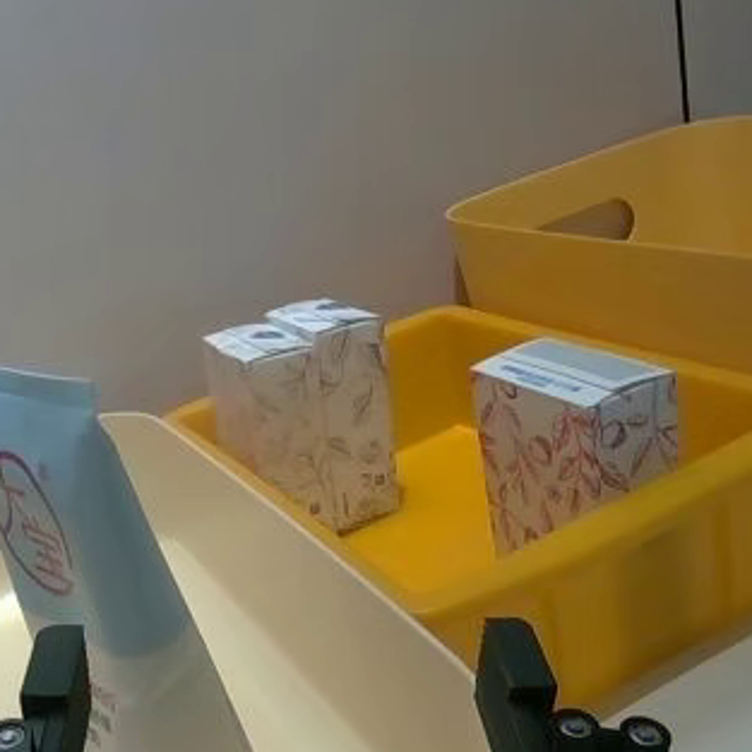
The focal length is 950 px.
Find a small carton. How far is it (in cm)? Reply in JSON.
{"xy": [577, 424], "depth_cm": 29.5}
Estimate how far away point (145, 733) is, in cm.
22.4
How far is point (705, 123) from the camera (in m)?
0.560
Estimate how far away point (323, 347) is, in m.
0.423
